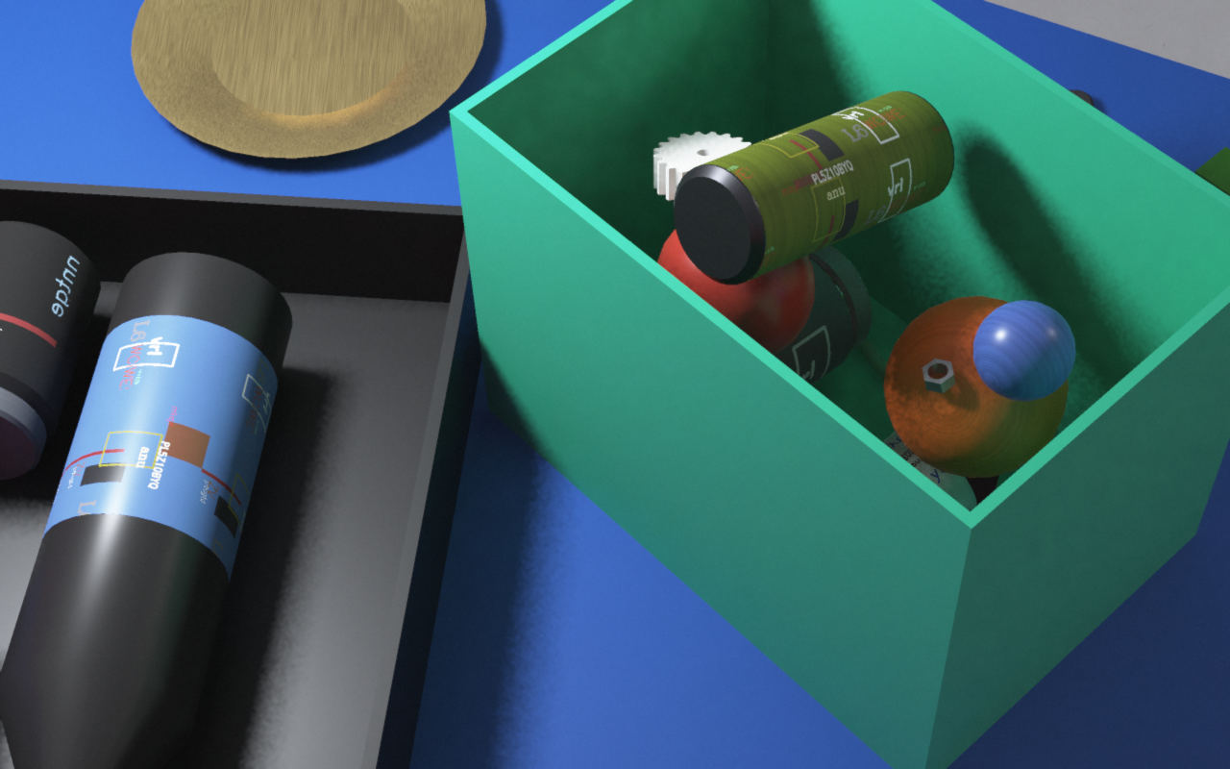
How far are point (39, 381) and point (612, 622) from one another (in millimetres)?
306

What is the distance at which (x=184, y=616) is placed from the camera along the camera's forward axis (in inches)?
37.10

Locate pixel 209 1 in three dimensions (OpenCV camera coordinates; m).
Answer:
(-0.245, -0.231, 1.272)

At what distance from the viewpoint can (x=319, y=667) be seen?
3.286ft

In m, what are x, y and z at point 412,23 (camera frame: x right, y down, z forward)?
(-0.121, -0.216, 1.261)

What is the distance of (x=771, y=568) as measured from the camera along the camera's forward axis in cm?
93.9

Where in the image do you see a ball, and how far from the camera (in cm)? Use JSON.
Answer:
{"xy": [1023, 351], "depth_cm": 87.5}

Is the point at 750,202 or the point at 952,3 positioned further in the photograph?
the point at 952,3

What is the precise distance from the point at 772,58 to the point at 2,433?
425 mm

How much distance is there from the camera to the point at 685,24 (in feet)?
3.275

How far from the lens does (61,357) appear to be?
1057 mm

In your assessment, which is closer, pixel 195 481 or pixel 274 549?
pixel 195 481

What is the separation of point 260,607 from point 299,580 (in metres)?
0.023

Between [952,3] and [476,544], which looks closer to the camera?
[476,544]

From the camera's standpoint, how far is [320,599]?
1.024 metres

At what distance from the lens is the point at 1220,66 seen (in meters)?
2.355

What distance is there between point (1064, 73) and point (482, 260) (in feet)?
1.383

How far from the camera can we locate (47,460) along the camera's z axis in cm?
107.9
